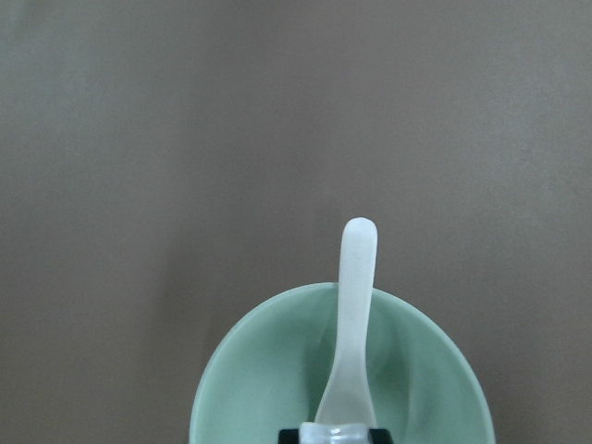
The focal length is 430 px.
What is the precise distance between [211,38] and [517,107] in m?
0.245

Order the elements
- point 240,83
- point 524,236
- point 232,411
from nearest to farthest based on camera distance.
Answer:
point 232,411 < point 524,236 < point 240,83

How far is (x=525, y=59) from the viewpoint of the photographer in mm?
306

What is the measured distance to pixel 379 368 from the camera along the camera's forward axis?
23.6 cm

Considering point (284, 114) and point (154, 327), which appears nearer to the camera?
point (154, 327)

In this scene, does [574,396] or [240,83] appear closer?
[574,396]

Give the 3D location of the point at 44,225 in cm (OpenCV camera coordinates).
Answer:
(-18.9, 0.3, 32.0)

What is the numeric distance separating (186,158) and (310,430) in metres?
0.232

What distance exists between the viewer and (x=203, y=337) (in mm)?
272

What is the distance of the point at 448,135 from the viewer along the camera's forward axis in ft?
0.967

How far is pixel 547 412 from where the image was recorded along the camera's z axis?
22.8cm

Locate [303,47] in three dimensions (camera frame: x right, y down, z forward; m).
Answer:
(0.005, -0.138, 0.341)

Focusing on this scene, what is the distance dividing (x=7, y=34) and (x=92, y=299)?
0.944 feet

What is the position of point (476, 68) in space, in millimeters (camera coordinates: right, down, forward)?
(130, -110, 309)

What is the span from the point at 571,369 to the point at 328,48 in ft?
0.890

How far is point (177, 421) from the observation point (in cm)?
25.6

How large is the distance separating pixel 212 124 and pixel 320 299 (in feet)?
0.580

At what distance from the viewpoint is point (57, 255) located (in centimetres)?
31.0

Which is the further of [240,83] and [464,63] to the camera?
[240,83]

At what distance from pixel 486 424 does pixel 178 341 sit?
0.181 metres

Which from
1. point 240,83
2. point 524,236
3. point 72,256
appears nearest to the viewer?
point 524,236

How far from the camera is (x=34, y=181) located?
1.103 feet

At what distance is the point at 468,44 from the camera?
1.042 ft
